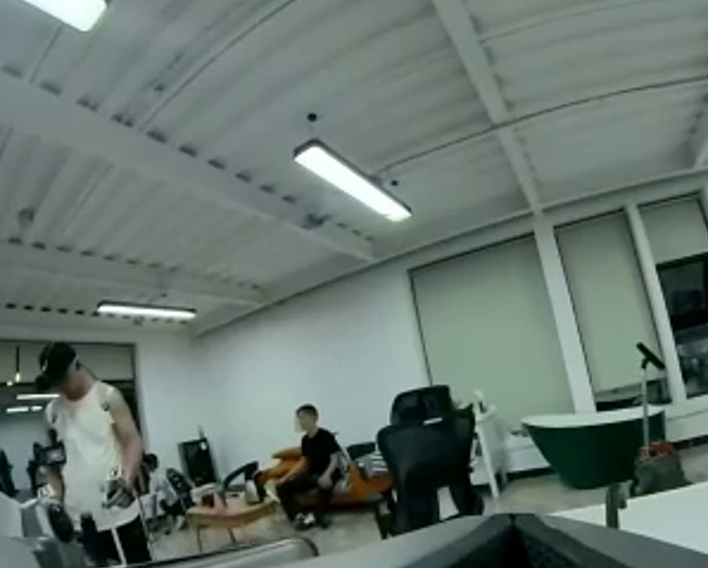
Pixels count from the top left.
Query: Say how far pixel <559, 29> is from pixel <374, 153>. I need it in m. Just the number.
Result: 1.46
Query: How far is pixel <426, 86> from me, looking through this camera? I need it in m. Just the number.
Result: 2.03
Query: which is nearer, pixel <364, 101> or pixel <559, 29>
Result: pixel <559, 29>
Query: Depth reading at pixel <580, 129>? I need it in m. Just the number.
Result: 2.28
